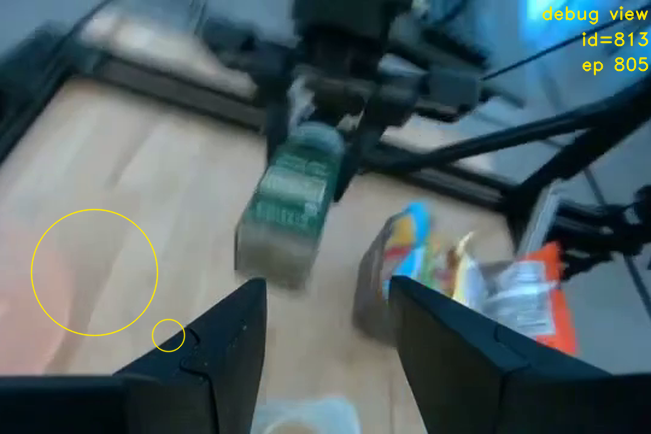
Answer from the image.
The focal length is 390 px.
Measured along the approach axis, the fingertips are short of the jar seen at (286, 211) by 96 millimetres.
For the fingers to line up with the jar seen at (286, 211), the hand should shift 12 millimetres left.
